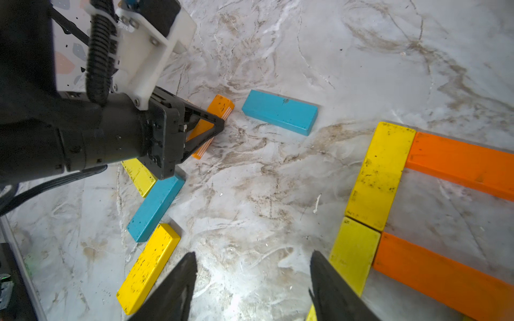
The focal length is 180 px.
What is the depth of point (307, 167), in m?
0.20
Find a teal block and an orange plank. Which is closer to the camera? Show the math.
Teal block: at (293, 115), depth ≈ 20.4 cm
Orange plank: at (415, 260), depth ≈ 13.3 cm
Compare the depths: 13.3 < 20.4
Closer to the camera: orange plank
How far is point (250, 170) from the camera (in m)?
0.22
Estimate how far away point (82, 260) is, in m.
0.27
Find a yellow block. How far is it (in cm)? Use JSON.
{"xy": [147, 269], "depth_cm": 20.9}
